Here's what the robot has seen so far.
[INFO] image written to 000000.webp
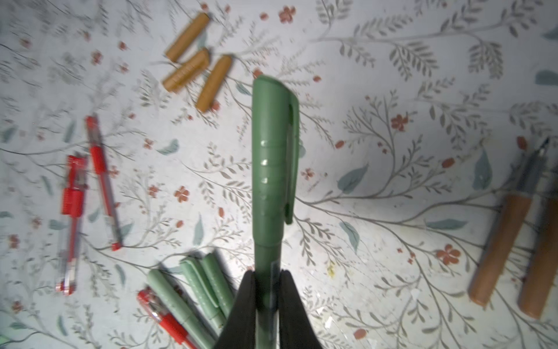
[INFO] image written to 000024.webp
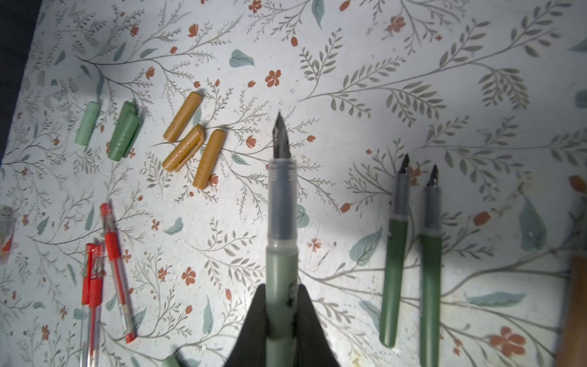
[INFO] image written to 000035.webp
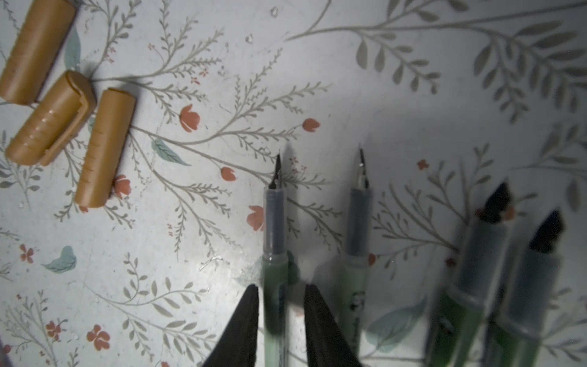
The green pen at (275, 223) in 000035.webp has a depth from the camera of 0.091 m.
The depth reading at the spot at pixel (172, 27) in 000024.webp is 0.254 m.
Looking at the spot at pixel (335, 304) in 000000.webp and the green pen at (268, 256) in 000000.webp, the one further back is the spot at pixel (335, 304) in 000000.webp.
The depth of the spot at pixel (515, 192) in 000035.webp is 0.083 m.
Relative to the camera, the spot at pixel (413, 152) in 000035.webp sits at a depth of 0.086 m.
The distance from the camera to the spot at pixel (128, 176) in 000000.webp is 0.223 m.
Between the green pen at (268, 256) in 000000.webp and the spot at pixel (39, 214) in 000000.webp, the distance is 0.342 m.
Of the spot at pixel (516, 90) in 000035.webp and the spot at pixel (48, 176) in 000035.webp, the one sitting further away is the spot at pixel (48, 176) in 000035.webp.
